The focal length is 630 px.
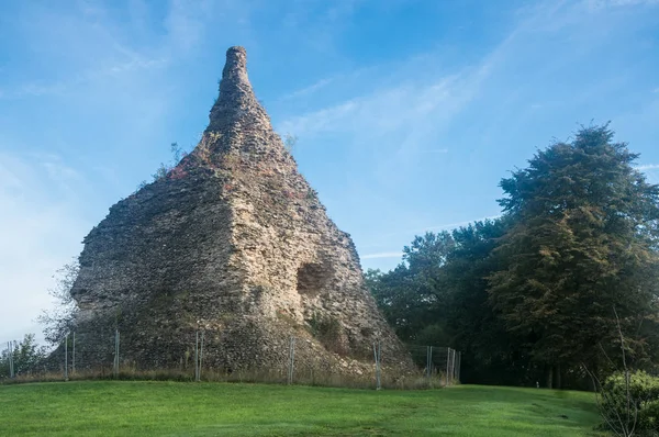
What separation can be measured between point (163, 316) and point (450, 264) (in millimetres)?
19493

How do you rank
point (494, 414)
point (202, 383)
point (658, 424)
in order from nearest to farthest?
point (658, 424) < point (494, 414) < point (202, 383)

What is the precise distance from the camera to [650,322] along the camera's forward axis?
28500 mm

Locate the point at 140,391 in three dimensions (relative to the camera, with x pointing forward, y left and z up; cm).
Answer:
(1873, 564, -515)

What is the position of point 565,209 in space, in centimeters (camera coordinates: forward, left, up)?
(3212, -1203, 48)

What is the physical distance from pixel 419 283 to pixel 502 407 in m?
30.8

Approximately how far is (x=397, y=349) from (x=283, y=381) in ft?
33.8

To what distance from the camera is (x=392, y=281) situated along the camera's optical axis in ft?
172

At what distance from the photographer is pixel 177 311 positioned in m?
26.2

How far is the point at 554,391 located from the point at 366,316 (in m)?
9.55

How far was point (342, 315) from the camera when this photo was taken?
103ft

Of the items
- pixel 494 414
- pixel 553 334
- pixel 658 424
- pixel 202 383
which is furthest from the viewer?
pixel 553 334

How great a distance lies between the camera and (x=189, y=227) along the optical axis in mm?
29750

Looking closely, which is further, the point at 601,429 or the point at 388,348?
the point at 388,348

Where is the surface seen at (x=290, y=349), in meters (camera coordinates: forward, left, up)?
(23.62, 1.46, -4.93)

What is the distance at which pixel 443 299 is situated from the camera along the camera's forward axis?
43125 mm

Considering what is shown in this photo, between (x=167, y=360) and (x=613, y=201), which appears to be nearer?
(x=167, y=360)

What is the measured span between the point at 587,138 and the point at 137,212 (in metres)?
24.2

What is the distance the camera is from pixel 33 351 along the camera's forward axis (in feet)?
104

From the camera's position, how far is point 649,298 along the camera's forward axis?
28547 mm

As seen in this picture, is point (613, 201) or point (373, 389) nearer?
point (373, 389)

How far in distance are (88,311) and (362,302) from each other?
13.6 m

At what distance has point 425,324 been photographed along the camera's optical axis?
4575 cm
